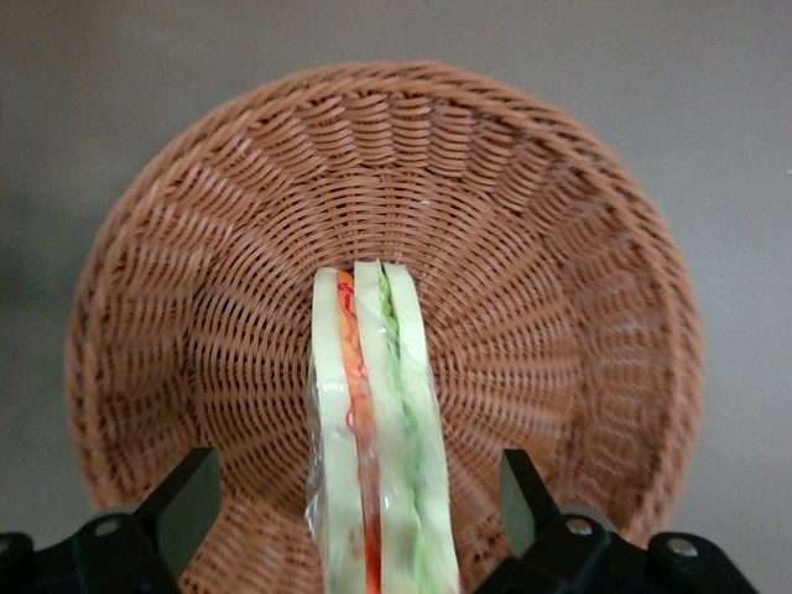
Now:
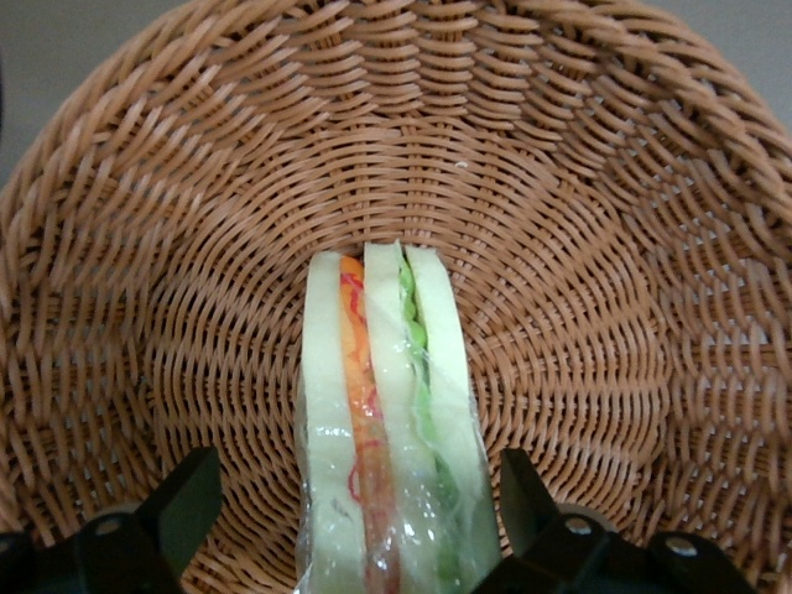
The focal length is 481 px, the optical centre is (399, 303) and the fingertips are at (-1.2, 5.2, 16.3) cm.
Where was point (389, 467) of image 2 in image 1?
[372, 410]
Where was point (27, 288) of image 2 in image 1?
[114, 296]
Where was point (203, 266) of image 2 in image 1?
[234, 279]
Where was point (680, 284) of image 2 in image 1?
[585, 288]
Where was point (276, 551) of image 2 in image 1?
[289, 496]
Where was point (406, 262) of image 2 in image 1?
[384, 274]
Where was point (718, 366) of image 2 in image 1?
[612, 348]
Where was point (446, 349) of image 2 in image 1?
[411, 333]
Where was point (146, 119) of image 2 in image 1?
[200, 176]
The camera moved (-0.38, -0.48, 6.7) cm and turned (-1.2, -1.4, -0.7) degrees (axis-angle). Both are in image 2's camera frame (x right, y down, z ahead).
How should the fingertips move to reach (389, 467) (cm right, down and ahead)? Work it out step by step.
Same point in image 1: (372, 410)
Lens distortion: small
Without the rotation = (372, 410) rotated by (1.2, 1.4, 0.7) degrees = (383, 399)
Parallax in y = 399 - 467 = -68 px
Pixels from centre = 399 - 303 = 96 px
Depth = (focal length · move down - pixels from centre · move ahead) / parallax = (481 · (-0.48) - 96 · 6.7) / (-68) = (-230.88 - 643.2) / (-68) = -874.08 / (-68) = 12.9 cm
Right of the camera = (x - centre x) · depth / focal length = (389 - 399) · 12.9 / 481 = -0.3 cm
Down from the camera = (y - centre y) · depth / focal length = (467 - 303) · 12.9 / 481 = 4.4 cm
Offset = (right, down, depth) - fingertips = (-0.3, 4.4, 12.9) - (-1.2, 5.2, 16.3) = (0.9, -0.8, -3.4) cm
Between the fingers? maybe
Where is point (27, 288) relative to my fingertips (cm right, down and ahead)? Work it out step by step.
Same point in image 1: (114, 296)
Lens distortion: small
Without the rotation = (114, 296) rotated by (1.2, 1.4, 0.7) degrees = (130, 283)
Parallax in x = 130 - 27 = 103 px
Pixels from centre = 130 - 399 = -269 px
Depth = (focal length · move right - pixels from centre · move ahead) / parallax = (481 · (-0.38) - (-269) · 6.7) / 103 = (-182.78 - (-1802.3)) / 103 = 1619.52 / 103 = 15.7 cm
Right of the camera = (x - centre x) · depth / focal length = (27 - 399) · 15.7 / 481 = -12.1 cm
Down from the camera = (y - centre y) · depth / focal length = (288 - 303) · 15.7 / 481 = -0.5 cm
Offset = (right, down, depth) - fingertips = (-12.1, -0.5, 15.7) - (-1.2, 5.2, 16.3) = (-10.9, -5.7, -0.6) cm
Between the fingers? no
